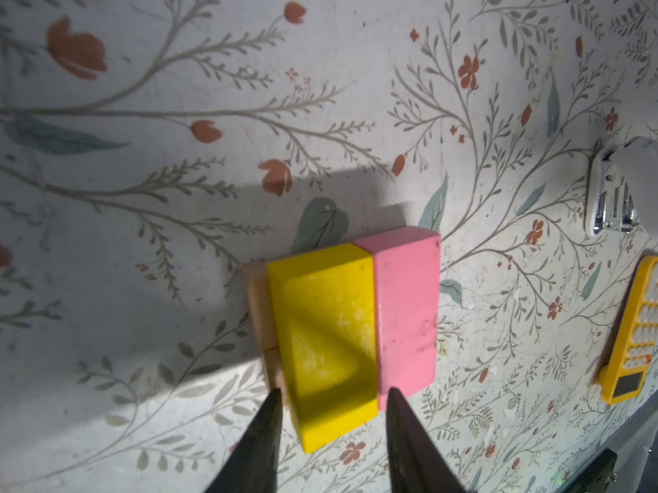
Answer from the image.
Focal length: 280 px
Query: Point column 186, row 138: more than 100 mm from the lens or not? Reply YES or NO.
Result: NO.
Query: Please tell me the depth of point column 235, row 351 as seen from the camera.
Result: The camera is 105 mm from point column 235, row 351.
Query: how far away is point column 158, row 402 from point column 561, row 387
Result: ~319 mm
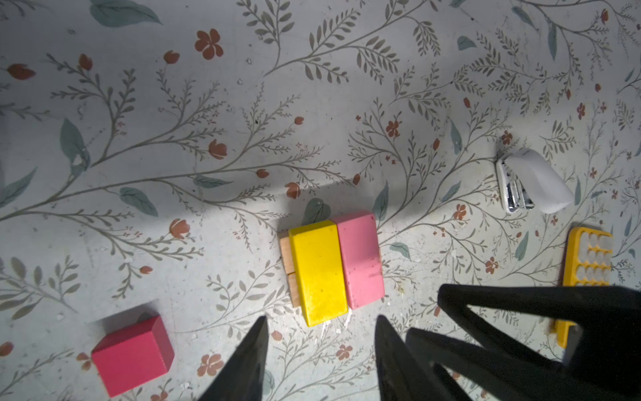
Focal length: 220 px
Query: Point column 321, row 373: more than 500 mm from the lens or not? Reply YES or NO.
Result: NO.
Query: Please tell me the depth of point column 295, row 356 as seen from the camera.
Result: The camera is 180 mm from point column 295, row 356.
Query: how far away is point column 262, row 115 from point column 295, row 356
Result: ~174 mm
